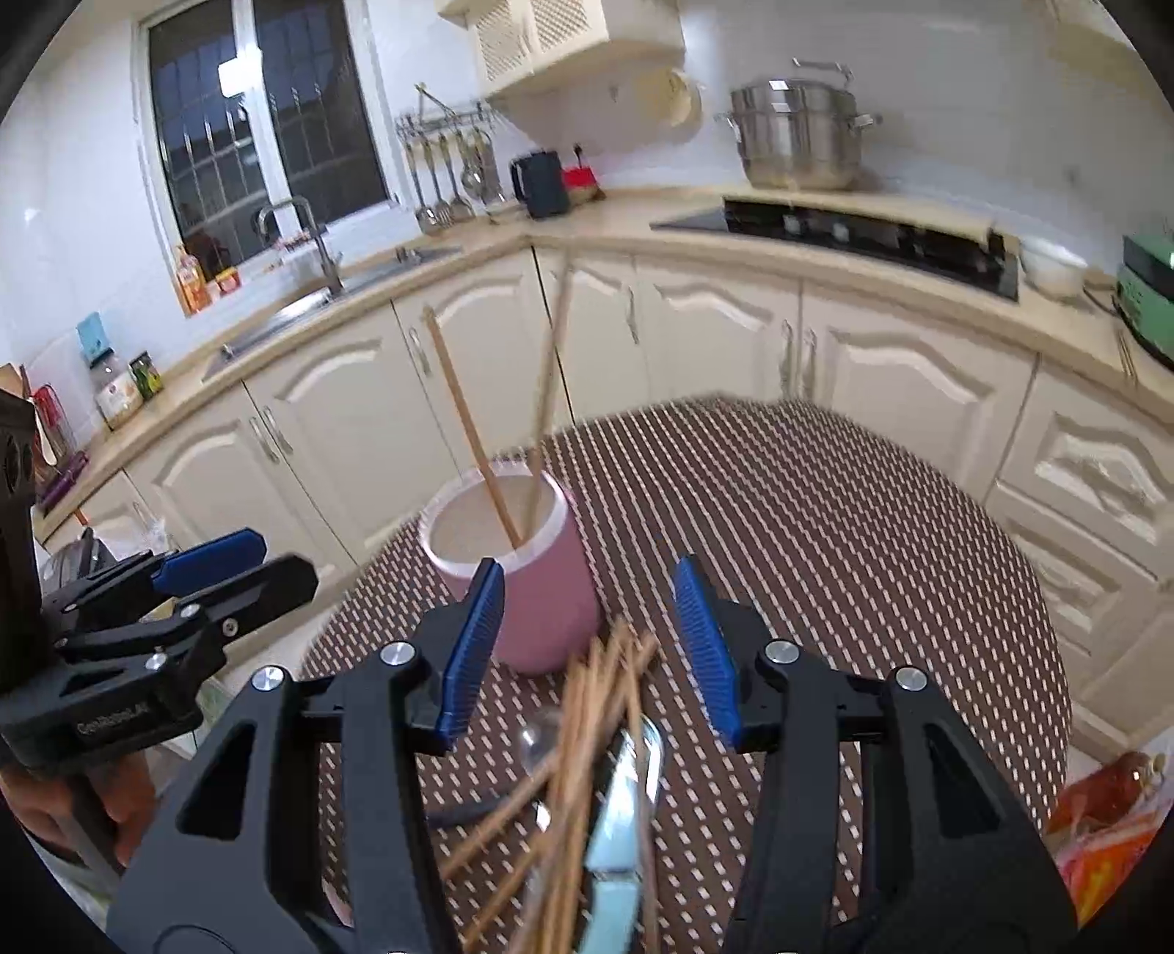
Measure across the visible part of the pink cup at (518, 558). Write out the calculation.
Real size ≈ 13.1 cm
Opposite edges: (463, 475), (581, 652)
Size in pixels = √((581 - 463)² + (652 - 475)²) = 213 px
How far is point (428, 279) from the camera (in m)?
1.058
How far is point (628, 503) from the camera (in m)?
0.384
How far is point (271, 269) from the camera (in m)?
1.205
